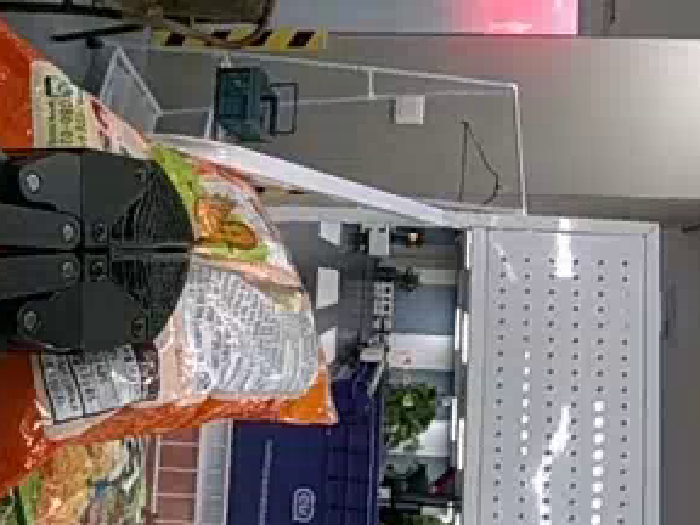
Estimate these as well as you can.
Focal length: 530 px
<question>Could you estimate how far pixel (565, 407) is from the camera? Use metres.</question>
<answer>0.524 m.</answer>
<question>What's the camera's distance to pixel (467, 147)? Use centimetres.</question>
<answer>217.8 cm.</answer>
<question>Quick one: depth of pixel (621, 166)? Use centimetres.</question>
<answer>211.3 cm.</answer>
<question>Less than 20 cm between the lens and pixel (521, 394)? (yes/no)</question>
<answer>No.</answer>
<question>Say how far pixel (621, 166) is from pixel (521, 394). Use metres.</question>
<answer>1.917 m.</answer>
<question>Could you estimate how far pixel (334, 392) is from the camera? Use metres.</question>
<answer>1.190 m.</answer>
